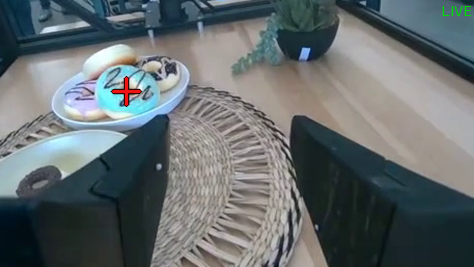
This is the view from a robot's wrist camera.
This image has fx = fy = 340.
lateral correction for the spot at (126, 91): Left.
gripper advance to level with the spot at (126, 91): 30.0 cm.
